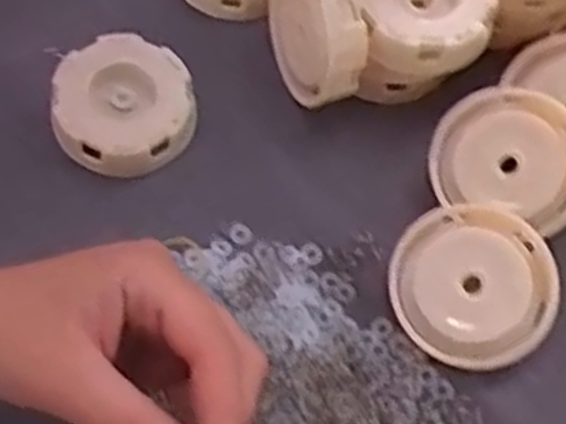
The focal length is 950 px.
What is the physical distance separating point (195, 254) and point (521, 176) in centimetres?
15.0

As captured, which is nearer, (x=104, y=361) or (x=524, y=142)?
(x=104, y=361)

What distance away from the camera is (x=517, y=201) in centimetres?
43.4

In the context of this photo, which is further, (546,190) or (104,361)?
(546,190)

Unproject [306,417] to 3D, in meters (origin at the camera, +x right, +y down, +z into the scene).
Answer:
(0.010, 0.086, 0.399)

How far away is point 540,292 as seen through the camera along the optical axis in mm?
410

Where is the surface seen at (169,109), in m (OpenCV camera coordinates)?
(-0.052, -0.047, 0.437)

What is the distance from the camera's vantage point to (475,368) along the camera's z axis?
1.351ft

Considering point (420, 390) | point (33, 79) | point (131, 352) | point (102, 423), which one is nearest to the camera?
point (102, 423)

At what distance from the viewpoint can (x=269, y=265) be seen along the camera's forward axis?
422 millimetres

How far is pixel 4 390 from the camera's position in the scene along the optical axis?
0.299m

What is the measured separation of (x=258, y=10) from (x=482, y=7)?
11.2cm

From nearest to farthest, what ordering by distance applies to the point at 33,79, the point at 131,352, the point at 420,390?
the point at 131,352
the point at 420,390
the point at 33,79

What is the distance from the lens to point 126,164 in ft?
1.420

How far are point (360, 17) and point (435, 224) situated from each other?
97mm

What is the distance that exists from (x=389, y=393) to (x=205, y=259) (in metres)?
0.099

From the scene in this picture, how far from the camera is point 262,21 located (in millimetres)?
484

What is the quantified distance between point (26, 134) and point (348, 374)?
0.193 m

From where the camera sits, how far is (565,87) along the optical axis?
0.447 m

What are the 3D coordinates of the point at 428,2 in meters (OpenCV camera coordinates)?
(0.067, -0.097, 0.444)

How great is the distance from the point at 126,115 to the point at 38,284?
15.2cm

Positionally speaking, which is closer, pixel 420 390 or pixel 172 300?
pixel 172 300

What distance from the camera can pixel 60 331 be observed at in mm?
298
